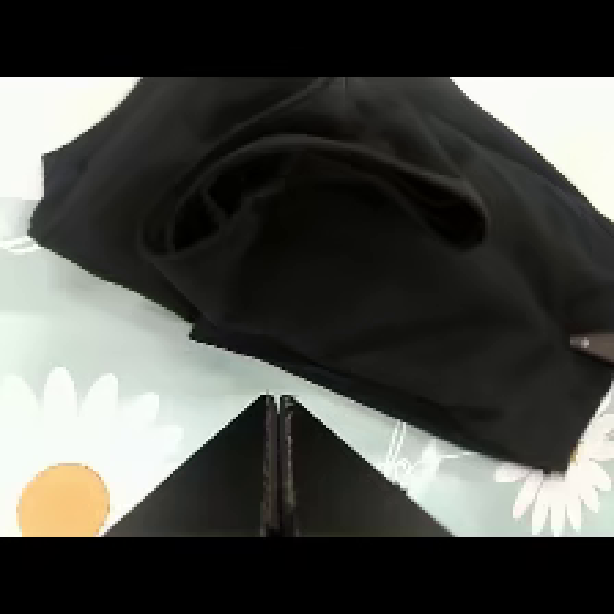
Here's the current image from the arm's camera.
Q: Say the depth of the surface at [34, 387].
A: That's 28.3 centimeters.
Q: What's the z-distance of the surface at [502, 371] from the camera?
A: It's about 39.7 centimeters away.
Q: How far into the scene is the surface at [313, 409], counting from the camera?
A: Depth: 34.7 centimeters.
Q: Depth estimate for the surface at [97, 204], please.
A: That's 28.8 centimeters.
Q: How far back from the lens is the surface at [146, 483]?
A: It's 30.4 centimeters away.
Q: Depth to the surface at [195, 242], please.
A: Estimated at 30.7 centimeters.
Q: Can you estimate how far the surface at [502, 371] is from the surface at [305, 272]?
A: Around 14.5 centimeters, point to point.
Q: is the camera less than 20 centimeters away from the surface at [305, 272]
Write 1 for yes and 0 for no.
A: 0
